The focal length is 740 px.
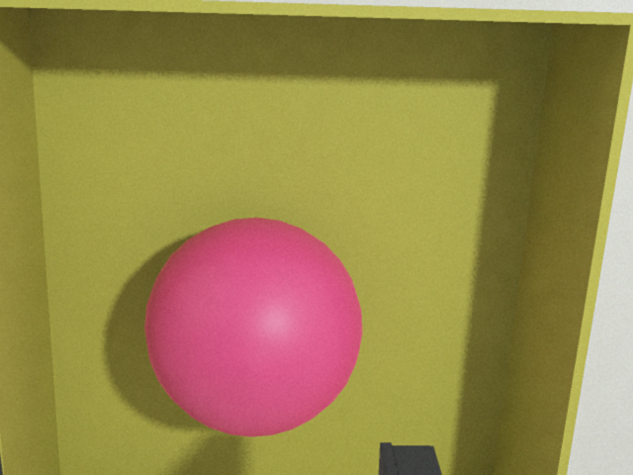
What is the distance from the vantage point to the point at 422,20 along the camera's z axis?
202mm

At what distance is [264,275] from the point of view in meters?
0.171

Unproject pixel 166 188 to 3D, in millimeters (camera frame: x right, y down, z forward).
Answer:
(-43, -14, 212)

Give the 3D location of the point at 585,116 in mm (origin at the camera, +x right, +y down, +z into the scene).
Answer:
(65, -29, 182)

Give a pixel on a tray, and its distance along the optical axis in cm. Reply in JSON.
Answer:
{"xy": [320, 142], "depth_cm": 21.0}

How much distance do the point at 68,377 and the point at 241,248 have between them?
8.9 cm

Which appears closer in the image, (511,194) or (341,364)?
(341,364)

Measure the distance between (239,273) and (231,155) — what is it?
5.1 centimetres

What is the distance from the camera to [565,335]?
0.625ft

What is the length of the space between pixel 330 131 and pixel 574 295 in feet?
0.254

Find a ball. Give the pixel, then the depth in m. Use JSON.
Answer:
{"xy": [253, 327], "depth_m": 0.167}

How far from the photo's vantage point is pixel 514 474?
22.5cm

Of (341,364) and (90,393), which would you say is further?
(90,393)

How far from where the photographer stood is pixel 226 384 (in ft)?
0.554

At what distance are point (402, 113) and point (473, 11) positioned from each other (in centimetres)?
5.3

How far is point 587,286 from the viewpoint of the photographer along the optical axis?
179 mm

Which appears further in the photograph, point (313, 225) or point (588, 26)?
point (313, 225)

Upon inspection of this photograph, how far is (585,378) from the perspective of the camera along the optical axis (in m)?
0.241

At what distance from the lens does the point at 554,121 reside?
20.2cm
